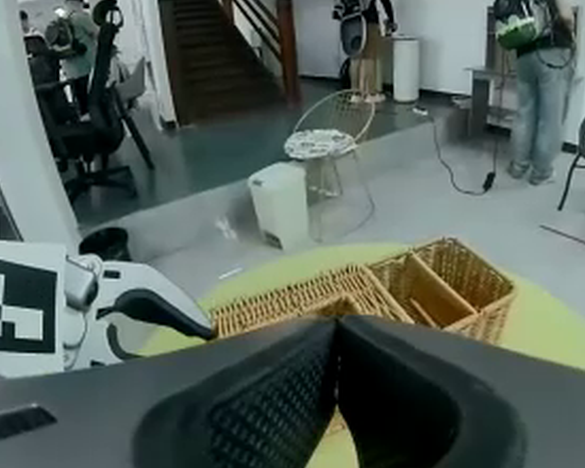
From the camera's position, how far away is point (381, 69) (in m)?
3.56

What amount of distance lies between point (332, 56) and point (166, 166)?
137.05 inches

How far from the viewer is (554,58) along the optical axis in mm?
1357

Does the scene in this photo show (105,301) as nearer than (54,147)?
Yes

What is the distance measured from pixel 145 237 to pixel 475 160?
2475 mm

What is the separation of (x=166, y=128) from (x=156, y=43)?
0.89 metres

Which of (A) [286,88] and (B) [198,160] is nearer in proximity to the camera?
(B) [198,160]

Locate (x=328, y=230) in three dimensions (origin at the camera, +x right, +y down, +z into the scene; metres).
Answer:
(0.209, -0.015, 1.891)

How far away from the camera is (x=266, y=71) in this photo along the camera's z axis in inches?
154.10

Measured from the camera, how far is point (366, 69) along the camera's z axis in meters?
3.29

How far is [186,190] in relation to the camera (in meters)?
1.87

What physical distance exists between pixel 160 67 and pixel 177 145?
3.487 feet

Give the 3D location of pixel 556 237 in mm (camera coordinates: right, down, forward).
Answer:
(1428, 89, 1432)

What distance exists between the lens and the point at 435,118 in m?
2.58

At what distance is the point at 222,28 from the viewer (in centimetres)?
425.2

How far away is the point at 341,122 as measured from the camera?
2.73 meters

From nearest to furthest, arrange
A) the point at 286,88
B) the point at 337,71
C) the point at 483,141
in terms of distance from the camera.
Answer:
1. the point at 483,141
2. the point at 286,88
3. the point at 337,71

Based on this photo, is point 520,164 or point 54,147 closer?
point 54,147

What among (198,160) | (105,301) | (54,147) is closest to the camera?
(105,301)

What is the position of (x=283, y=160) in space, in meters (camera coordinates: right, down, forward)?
(-0.063, -0.481, 2.095)

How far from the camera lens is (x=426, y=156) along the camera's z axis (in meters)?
2.59

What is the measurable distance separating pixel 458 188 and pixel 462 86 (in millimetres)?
1616

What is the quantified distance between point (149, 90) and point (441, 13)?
131.30 inches
